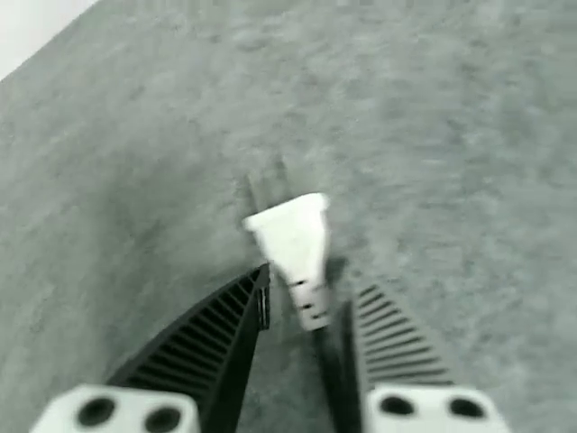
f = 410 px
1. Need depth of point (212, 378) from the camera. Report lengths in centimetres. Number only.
8.7
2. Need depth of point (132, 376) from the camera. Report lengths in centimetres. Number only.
8.5
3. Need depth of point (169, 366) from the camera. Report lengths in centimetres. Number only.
8.8
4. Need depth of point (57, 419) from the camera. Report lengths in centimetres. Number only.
7.0
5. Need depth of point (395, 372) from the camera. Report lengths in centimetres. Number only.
8.5
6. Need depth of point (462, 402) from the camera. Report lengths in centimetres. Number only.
7.5
